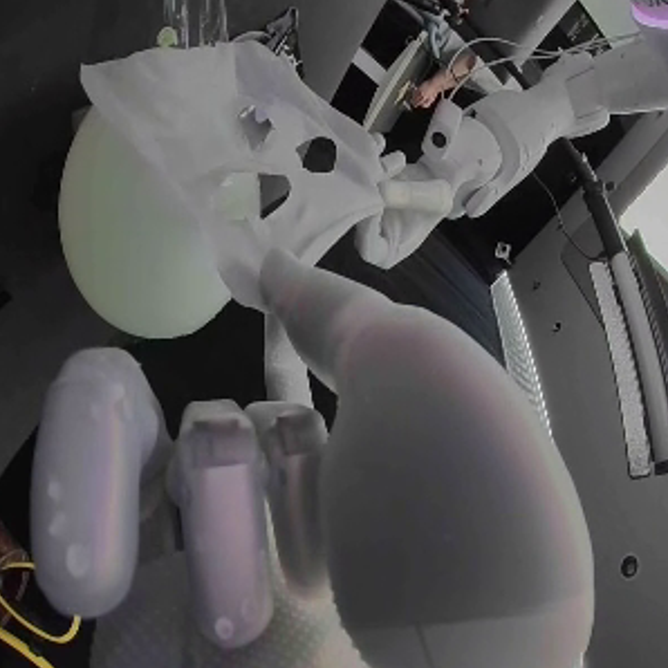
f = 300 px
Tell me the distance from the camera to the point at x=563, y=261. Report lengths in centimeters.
188 centimeters
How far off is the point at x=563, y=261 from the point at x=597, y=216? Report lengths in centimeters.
184 centimeters
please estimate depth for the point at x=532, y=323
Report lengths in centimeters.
198 centimeters
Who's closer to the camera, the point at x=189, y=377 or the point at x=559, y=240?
The point at x=189, y=377
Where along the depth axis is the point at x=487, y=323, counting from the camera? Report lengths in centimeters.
221 centimeters
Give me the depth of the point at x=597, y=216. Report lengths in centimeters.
49 centimeters
